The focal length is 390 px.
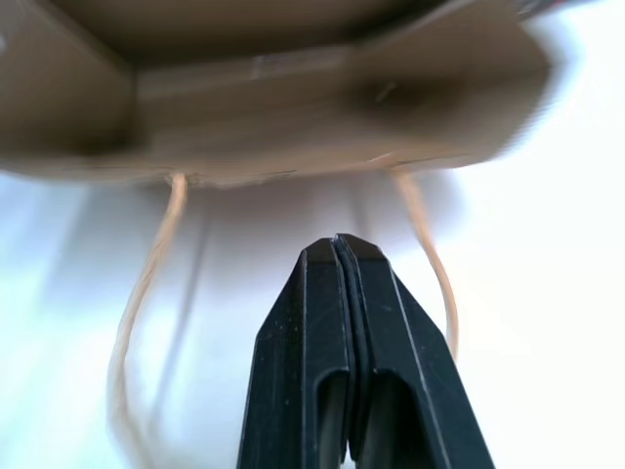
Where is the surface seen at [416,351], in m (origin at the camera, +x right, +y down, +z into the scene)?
(0.017, 0.018, 0.059)

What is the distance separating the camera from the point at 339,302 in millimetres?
66

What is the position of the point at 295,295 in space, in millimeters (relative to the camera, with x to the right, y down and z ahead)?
(-2, 11, 69)

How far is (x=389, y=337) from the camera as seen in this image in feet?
0.197

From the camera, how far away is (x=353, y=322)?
0.063 m

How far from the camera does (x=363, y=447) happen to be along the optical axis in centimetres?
6.2

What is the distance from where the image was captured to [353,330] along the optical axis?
6.3 centimetres

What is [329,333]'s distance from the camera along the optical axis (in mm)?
61

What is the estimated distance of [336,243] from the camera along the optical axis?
83 millimetres

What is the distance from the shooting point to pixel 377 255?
76 mm

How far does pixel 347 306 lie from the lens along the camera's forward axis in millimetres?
66

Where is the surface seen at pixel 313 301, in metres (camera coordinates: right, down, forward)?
(0.001, 0.012, 0.066)
